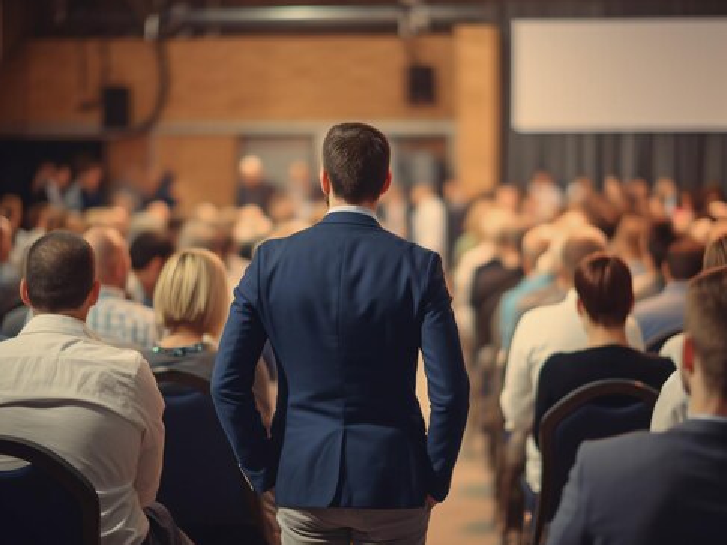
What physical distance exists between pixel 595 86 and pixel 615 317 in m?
11.8

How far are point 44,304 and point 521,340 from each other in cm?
181

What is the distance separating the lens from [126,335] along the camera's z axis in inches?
183

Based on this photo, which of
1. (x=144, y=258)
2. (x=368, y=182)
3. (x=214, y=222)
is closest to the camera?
(x=368, y=182)

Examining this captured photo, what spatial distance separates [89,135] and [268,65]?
2.55m

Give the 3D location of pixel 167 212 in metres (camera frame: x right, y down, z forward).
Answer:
(-1.96, -0.60, 12.36)

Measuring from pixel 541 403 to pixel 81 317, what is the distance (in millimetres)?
1390

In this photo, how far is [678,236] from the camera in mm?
6282

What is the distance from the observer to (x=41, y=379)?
2615mm

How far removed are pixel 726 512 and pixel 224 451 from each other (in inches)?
66.2

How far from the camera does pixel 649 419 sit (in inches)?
127

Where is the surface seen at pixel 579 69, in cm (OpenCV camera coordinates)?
(263, -247, 1500)

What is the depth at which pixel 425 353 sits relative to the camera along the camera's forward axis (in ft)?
7.87

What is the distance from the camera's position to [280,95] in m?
16.3

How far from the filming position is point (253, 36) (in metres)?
16.3

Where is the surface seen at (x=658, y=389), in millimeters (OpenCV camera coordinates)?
(820, 326, 3411)

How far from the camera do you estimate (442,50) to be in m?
16.2

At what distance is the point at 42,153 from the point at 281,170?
3.12 meters

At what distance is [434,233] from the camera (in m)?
13.8

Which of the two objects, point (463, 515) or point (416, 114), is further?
point (416, 114)

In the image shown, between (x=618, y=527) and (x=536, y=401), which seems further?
(x=536, y=401)

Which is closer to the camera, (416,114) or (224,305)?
(224,305)

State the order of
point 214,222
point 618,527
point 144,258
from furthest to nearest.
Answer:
point 214,222 → point 144,258 → point 618,527
